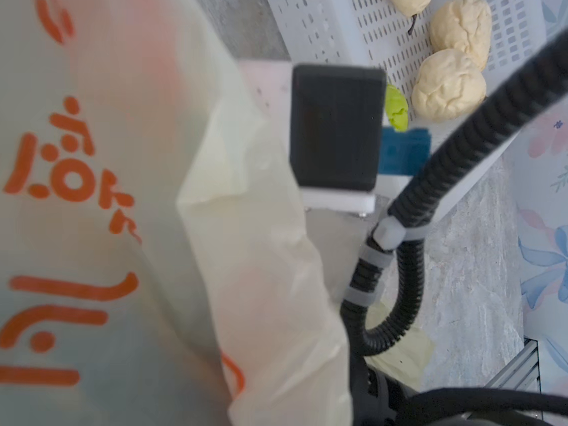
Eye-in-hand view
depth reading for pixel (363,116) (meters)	0.082
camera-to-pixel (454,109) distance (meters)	0.372
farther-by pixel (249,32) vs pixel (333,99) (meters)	0.213
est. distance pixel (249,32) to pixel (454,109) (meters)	0.236
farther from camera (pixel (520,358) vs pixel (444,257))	pixel (520,358)
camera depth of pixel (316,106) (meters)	0.082
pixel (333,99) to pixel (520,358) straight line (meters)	0.714
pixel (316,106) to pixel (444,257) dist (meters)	0.433
